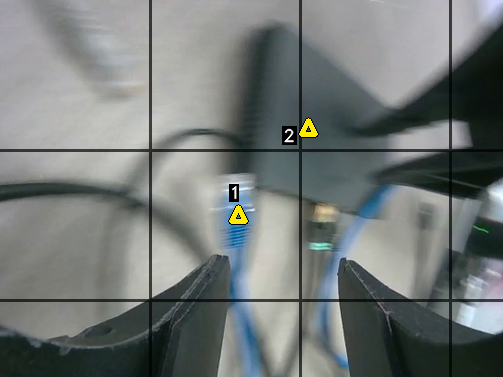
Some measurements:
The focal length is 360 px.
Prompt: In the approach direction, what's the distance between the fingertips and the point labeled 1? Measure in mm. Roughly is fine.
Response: 57 millimeters

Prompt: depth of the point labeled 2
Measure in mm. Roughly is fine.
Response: 236 millimeters

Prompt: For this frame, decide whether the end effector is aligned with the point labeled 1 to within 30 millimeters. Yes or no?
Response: No

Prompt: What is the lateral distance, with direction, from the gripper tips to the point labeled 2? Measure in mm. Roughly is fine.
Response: 16 millimeters right

